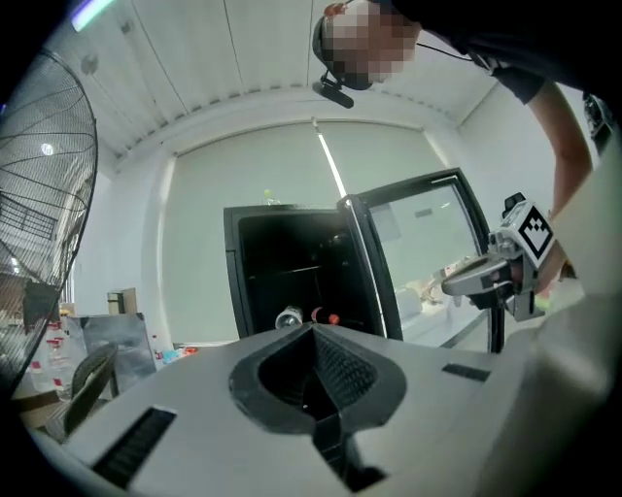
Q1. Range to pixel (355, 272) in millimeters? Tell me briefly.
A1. The camera is 440 mm from pixel (355, 272).

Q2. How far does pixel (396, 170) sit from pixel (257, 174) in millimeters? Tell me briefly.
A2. Around 1403 mm.

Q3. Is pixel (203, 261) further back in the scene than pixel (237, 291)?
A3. yes

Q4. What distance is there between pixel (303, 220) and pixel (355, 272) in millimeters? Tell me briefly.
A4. Roughly 224 mm in a straight line.

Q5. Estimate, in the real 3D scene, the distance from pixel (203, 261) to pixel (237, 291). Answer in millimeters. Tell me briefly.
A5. About 1026 mm, straight-line.

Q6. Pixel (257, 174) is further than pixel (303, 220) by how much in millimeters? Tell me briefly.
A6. Pixel (257, 174) is 773 mm farther back.

